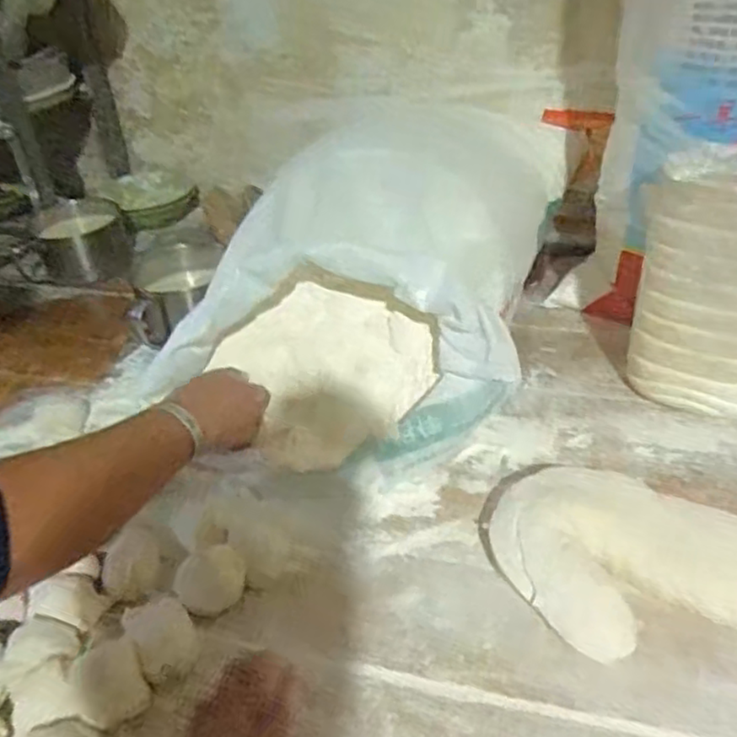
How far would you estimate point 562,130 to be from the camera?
3.346 ft

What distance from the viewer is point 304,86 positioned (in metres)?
1.121

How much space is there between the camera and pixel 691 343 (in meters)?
0.646

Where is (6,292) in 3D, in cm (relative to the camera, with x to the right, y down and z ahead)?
(-55.2, -11.6, 103.2)

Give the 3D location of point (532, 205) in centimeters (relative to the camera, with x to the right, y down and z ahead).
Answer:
(22.4, -22.3, 92.4)

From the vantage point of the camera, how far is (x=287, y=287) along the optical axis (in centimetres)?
76.8

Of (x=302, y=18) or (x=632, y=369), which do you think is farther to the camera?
(x=302, y=18)

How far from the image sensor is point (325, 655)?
0.515m

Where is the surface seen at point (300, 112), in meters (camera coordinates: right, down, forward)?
(-0.117, -0.442, 1.169)

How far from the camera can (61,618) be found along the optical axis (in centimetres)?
53.3

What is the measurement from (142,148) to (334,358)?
2.570 ft

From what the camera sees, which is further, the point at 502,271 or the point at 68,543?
the point at 502,271

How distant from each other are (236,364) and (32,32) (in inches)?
28.24

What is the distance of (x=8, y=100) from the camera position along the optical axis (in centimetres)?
102.8

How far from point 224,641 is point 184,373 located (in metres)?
0.279

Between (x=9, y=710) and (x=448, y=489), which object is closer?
(x=9, y=710)

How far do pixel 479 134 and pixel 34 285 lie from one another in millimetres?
730

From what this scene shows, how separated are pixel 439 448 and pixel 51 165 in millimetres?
855

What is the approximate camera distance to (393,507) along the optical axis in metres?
0.625

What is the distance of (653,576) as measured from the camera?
20.61 inches

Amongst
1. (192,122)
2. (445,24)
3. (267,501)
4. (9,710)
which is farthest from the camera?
(192,122)

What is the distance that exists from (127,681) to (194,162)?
987 mm

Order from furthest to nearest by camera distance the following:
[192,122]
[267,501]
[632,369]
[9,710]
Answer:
1. [192,122]
2. [632,369]
3. [267,501]
4. [9,710]
